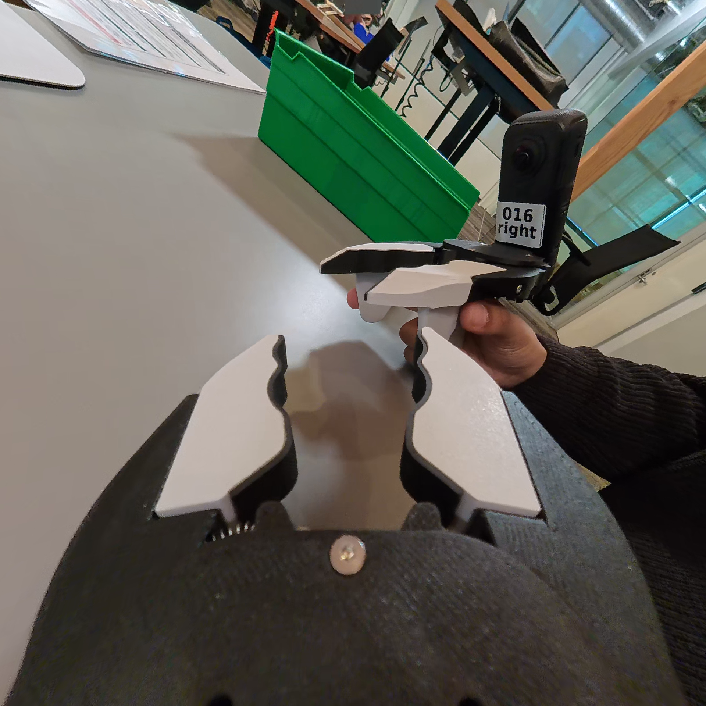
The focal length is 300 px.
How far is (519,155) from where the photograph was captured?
195mm

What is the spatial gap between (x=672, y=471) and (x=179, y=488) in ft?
1.24

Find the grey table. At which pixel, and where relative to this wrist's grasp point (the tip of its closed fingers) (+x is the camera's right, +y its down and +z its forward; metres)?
[114, 229], offset (-0.149, -0.068, 0.043)

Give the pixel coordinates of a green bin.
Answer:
[363, 153]

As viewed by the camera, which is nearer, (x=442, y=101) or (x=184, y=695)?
(x=184, y=695)

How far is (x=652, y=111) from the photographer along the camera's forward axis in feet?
6.26

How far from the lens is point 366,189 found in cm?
35.7

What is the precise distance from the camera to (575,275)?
5.744 feet

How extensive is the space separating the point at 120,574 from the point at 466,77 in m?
2.25

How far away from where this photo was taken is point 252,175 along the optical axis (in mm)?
320

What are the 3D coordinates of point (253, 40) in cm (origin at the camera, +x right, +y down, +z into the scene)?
(-79.4, -250.3, 237.4)

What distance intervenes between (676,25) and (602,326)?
122.78 inches

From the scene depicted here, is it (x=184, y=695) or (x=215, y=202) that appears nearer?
(x=184, y=695)

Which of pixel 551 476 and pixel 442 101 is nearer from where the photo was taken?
pixel 551 476

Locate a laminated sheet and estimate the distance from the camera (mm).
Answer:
[134, 34], 353 mm

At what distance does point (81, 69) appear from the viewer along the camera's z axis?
0.26m

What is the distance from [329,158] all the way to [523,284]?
0.966 feet

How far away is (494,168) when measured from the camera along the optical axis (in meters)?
4.94

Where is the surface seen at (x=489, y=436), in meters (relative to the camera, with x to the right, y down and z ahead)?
(0.034, 0.021, 0.075)

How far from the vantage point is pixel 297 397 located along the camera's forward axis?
7.46 inches
